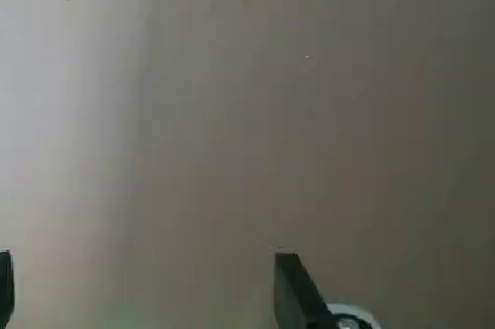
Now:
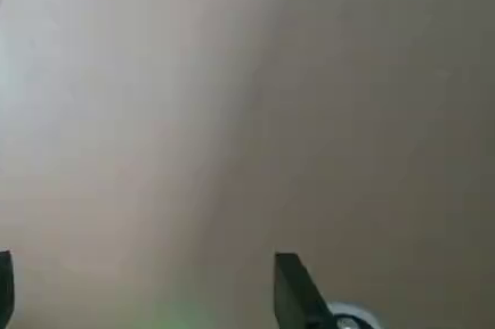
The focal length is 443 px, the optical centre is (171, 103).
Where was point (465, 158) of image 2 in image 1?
[350, 128]
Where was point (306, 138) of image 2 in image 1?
[201, 134]
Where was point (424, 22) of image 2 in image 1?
[286, 8]
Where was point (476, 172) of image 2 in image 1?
[362, 139]
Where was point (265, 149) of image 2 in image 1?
[166, 151]
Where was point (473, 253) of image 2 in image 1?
[376, 215]
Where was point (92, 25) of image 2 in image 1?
out of view
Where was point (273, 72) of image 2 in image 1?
[158, 77]
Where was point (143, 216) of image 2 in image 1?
[64, 236]
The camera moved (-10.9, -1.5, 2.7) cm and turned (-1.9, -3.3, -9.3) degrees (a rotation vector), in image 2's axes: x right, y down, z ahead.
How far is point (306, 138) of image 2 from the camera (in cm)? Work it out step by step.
In image 1: (201, 134)
Lens distortion: small
With the camera's turn undone = (201, 134) rotated by (1.9, 3.3, 9.3) degrees = (222, 126)
Disparity in x = 222 - 306 = -84 px
Pixels from centre = 222 - 171 = 51 px
Depth = (focal length * move right - pixels from centre * move ahead) / disparity = (443 * (-10.9) - 51 * 2.7) / (-84) = (-4828.7 - 137.7) / (-84) = -4966.4 / (-84) = 59.1 cm
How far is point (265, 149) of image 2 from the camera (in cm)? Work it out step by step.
In image 1: (166, 151)
Lens distortion: small
With the camera's turn undone = (166, 151) rotated by (1.9, 3.3, 9.3) degrees = (185, 137)
Disparity in x = 185 - 265 = -80 px
Pixels from centre = 185 - 171 = 14 px
Depth = (focal length * move right - pixels from centre * move ahead) / disparity = (443 * (-10.9) - 14 * 2.7) / (-80) = (-4828.7 - 37.8) / (-80) = -4866.5 / (-80) = 60.8 cm
